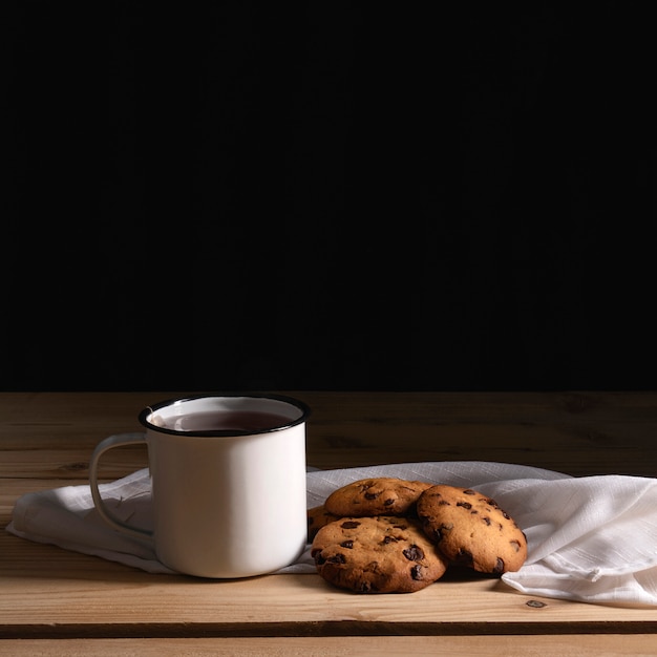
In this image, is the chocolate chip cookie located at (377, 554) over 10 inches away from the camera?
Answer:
Yes.
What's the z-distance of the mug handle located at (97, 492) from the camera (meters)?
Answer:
0.763 meters.
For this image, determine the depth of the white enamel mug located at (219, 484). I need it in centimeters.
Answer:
72.1 centimeters.
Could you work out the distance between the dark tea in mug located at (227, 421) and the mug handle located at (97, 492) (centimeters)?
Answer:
7.8 centimeters.
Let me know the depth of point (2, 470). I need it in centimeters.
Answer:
92.4 centimeters.
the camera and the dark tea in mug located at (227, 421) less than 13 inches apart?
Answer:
No.
